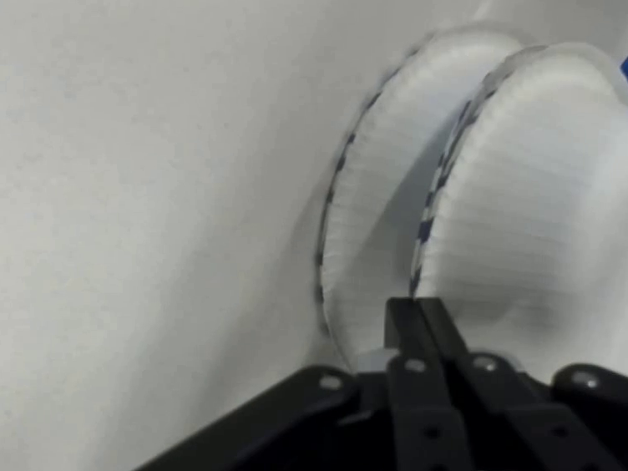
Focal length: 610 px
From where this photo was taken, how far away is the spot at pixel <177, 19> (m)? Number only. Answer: 0.154
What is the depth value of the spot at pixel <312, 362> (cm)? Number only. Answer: 22.1
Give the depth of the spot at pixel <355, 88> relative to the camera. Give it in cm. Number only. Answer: 20.0
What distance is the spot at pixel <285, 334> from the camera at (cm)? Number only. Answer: 20.8
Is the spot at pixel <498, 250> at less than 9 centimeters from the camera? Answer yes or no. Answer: no
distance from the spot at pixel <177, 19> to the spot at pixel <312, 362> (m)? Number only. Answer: 0.125
